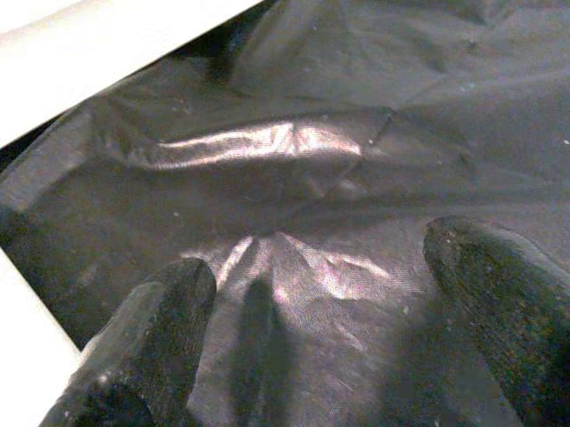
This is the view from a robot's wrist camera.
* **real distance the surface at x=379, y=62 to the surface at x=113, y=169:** 0.20 metres
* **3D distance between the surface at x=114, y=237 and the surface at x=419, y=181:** 0.15 metres
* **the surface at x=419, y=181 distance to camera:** 0.17 metres
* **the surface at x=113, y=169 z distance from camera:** 0.19 metres
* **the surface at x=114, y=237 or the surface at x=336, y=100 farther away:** The surface at x=336, y=100
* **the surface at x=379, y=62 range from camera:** 0.27 metres
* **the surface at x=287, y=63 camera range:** 0.27 metres
